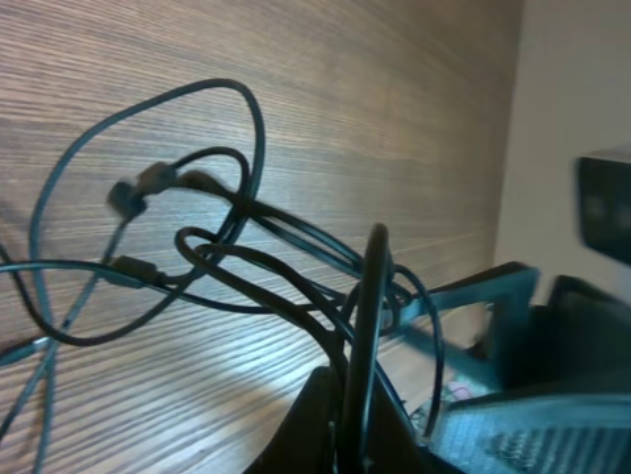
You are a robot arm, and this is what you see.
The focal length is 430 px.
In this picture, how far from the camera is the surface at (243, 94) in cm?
34.3
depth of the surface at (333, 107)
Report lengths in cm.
42.5
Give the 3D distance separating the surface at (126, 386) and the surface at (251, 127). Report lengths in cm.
21.4
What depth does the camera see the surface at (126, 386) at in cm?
30.5
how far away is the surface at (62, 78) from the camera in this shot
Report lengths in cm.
24.9
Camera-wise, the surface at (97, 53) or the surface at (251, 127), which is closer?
surface at (97, 53)
